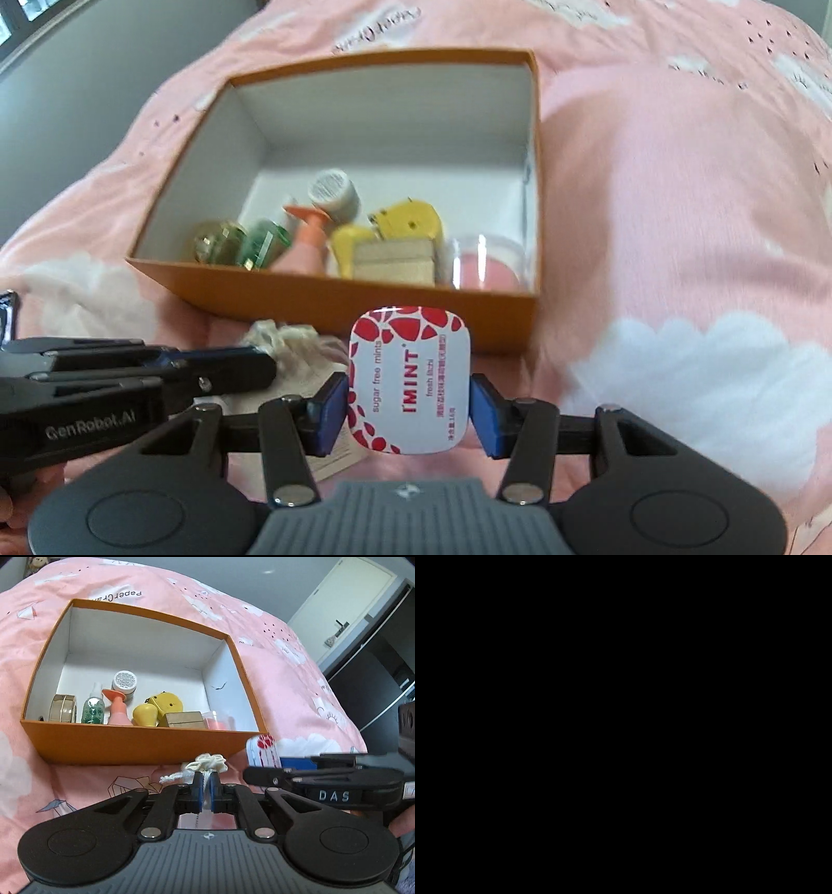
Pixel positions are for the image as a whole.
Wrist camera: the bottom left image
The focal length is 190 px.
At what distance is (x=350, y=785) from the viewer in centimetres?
9.4

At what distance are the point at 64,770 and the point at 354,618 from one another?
101.11 inches

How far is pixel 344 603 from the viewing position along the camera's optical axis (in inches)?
58.59

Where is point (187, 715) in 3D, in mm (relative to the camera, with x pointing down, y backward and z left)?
(-21, -276, 30)

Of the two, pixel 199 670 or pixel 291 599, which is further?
pixel 291 599

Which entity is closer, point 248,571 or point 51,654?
point 51,654

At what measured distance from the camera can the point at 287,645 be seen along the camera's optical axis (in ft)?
3.03

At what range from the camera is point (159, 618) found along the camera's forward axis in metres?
0.28

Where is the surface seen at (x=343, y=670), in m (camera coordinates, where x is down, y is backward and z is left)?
(-0.670, -1.726, -1.521)

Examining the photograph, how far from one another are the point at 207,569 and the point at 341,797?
220.6cm

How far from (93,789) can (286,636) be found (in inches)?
46.00

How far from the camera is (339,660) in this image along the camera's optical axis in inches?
68.87

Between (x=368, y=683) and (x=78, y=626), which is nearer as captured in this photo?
(x=78, y=626)

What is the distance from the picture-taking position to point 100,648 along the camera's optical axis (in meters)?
0.29

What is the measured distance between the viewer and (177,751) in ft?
0.79

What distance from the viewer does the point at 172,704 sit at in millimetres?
320

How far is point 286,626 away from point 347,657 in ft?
4.03

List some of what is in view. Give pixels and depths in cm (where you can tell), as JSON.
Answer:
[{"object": "gold tape roll", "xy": [64, 712], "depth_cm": 17.2}, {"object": "orange box", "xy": [135, 744], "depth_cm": 19.4}, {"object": "green spray bottle", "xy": [93, 708], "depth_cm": 21.7}, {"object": "wooden block", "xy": [185, 720], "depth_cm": 26.8}, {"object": "clear pink case", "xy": [219, 720]}, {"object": "cream drawstring pouch", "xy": [208, 763], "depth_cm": 13.9}]
